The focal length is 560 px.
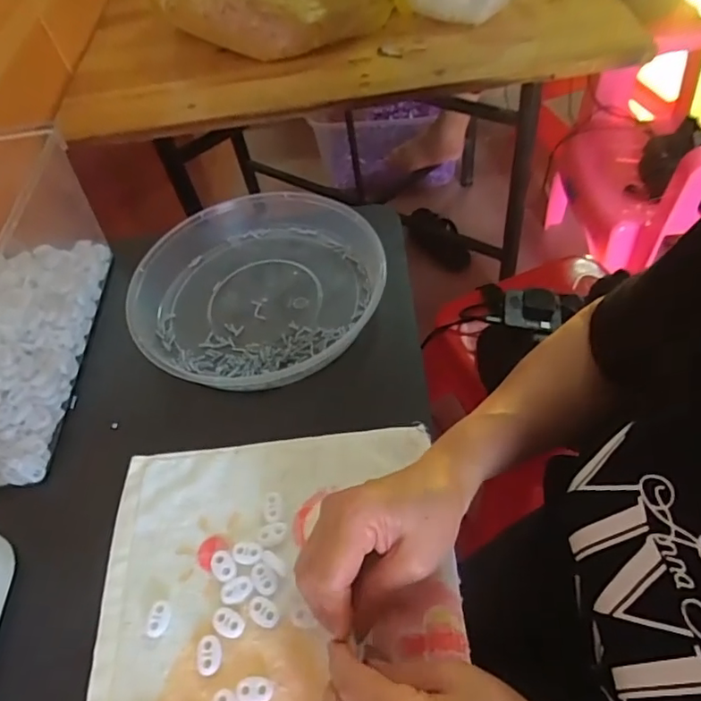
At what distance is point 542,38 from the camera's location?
82.5cm

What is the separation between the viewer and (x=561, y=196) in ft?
5.212

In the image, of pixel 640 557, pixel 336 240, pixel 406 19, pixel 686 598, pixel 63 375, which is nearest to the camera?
pixel 686 598

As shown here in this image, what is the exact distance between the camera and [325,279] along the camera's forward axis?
0.570 meters

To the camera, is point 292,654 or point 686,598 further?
point 292,654

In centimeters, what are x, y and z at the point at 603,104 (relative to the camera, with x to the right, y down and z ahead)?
(63.0, -61.2, 138.8)

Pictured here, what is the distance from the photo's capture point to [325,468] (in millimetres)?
421

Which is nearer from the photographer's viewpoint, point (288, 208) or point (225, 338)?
point (225, 338)

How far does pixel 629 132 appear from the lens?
54.93 inches

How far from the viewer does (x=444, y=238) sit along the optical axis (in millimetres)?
1390

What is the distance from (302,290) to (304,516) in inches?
8.90

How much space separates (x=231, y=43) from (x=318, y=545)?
33.20 inches

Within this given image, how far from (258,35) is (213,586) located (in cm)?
80.3

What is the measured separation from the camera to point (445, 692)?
0.284m

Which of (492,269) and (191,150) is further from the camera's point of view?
(492,269)

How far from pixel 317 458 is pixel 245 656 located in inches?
5.51

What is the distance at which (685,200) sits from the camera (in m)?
1.065

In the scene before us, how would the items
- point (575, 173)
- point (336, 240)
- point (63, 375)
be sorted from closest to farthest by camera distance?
point (63, 375) < point (336, 240) < point (575, 173)

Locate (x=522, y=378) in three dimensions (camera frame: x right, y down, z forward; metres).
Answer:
(0.133, 0.022, 0.431)

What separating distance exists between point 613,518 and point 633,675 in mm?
78

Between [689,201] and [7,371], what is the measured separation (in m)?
1.152

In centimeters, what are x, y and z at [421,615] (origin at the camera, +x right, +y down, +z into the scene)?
(4.5, 16.7, 35.3)

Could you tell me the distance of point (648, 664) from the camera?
0.281 metres
